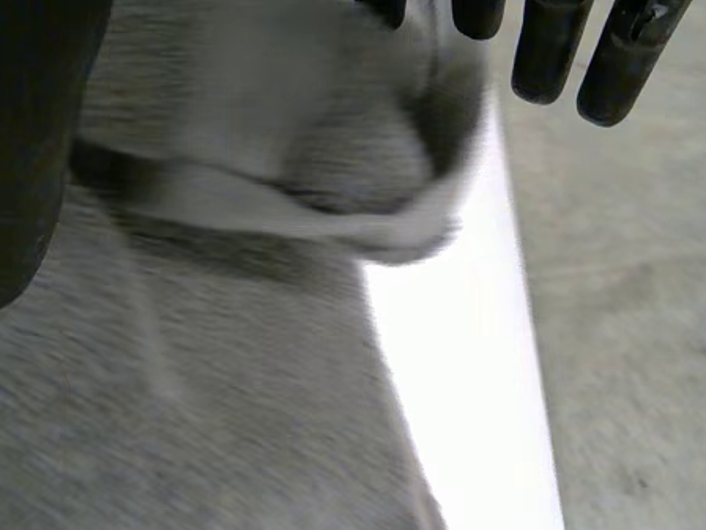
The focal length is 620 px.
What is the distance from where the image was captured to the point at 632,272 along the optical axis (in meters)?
0.601

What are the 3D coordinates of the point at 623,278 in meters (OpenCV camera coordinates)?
(0.264, 0.013, 0.604)

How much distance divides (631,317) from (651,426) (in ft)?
0.335

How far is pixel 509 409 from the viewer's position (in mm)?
541

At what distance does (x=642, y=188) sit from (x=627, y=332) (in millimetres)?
142

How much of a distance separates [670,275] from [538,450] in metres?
0.207

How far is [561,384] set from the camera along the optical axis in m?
0.620

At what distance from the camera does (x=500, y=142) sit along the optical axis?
673 millimetres

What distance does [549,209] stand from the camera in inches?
25.60

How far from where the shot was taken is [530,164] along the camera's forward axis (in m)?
0.666

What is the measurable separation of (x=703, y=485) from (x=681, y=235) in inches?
8.88

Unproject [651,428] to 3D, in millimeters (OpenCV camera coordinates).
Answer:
(277, 152, 574)

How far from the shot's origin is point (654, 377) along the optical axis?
0.579 metres

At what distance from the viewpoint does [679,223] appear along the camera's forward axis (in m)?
0.585

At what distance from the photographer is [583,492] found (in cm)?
59.6

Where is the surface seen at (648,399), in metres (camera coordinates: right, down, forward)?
(0.277, 0.126, 0.579)

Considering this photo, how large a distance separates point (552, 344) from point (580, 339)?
0.093 ft

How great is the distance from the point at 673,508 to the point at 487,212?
0.316 m
